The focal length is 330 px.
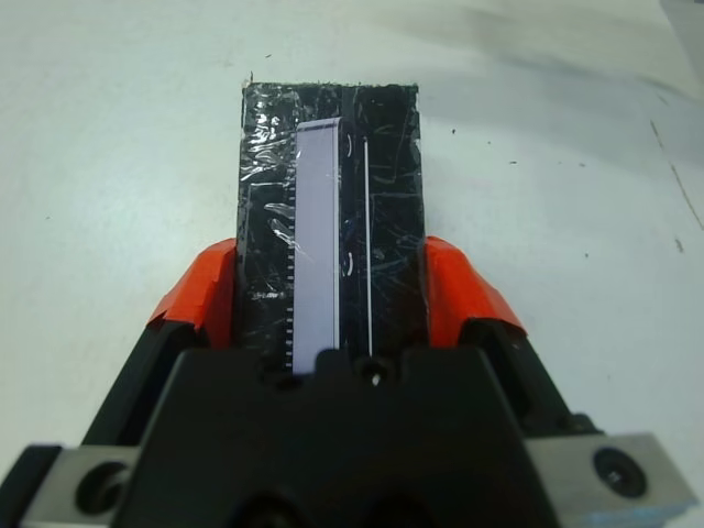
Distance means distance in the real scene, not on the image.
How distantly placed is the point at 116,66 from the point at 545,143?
214 millimetres

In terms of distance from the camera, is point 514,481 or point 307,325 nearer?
point 514,481

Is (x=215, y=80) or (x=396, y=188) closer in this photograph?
(x=396, y=188)

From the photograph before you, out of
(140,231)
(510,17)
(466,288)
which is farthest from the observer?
(510,17)

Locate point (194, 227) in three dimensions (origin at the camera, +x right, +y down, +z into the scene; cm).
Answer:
(-5.4, -2.0, 13.2)

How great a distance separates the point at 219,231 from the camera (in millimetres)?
132

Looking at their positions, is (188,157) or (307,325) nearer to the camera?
(307,325)

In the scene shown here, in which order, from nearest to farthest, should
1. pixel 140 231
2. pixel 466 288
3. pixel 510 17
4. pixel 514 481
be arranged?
1. pixel 514 481
2. pixel 466 288
3. pixel 140 231
4. pixel 510 17

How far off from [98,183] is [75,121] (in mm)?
36

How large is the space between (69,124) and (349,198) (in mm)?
132

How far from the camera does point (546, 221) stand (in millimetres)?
151

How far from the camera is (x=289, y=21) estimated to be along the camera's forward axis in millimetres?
180

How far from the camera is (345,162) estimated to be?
0.11 m

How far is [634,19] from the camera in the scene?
0.727 ft

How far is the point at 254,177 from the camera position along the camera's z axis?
108mm

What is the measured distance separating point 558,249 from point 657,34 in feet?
0.71

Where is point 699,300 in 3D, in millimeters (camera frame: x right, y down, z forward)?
(168, 11, 145)

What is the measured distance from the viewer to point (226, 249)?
0.10 metres

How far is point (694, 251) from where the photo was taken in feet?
0.51

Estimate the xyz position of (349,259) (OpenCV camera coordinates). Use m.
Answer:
(0.006, -0.006, 0.103)

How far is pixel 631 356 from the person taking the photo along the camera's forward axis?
0.13 m

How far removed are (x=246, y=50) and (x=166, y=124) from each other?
0.06 metres

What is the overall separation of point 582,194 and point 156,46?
0.22m
